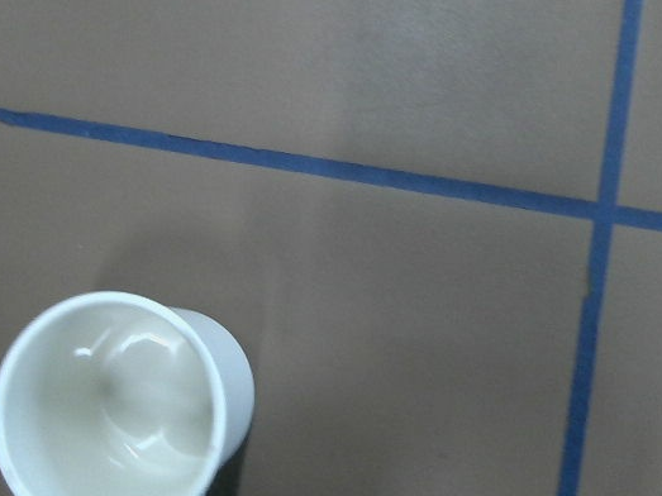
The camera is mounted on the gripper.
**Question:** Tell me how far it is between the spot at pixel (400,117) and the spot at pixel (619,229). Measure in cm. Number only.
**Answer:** 13.6

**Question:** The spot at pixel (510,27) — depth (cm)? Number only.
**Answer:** 34.0

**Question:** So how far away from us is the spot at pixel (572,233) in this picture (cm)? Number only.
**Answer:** 32.6

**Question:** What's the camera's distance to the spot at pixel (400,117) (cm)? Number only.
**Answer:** 33.6

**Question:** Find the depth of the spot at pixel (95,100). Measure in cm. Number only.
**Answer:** 34.1

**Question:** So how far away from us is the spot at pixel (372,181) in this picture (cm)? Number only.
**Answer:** 33.2

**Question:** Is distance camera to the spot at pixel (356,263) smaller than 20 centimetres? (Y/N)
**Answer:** N

